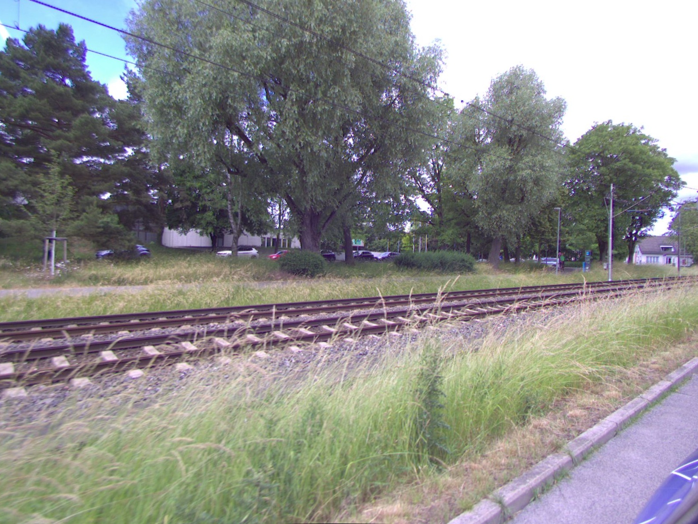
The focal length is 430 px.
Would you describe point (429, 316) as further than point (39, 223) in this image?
No

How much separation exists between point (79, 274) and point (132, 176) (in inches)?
433

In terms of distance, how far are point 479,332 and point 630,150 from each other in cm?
4559

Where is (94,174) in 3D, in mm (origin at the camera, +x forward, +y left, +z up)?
(23530, 14048, 4662)

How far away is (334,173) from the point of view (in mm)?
25085

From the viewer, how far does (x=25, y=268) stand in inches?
793

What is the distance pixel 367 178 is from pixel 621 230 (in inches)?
1414

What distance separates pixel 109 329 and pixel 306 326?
4.04 metres

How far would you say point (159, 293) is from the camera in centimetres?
1451

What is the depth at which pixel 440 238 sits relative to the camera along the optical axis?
44.0 meters

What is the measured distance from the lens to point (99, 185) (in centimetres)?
2276

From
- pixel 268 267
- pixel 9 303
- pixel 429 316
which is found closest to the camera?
pixel 429 316

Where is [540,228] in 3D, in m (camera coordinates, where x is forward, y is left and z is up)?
(47.79, -20.87, 3.52)

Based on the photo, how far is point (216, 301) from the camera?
14438 millimetres

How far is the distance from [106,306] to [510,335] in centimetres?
1162

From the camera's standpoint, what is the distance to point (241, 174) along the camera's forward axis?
2529cm

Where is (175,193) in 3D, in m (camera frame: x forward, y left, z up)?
(43.47, 17.66, 6.72)

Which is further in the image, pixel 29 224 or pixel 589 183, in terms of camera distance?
pixel 589 183

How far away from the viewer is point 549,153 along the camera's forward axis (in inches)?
1455

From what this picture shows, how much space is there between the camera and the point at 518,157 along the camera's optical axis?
123 feet

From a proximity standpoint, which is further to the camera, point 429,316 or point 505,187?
point 505,187

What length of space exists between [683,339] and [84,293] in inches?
594

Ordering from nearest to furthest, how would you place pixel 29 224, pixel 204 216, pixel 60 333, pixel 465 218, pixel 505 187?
pixel 60 333 → pixel 29 224 → pixel 505 187 → pixel 204 216 → pixel 465 218
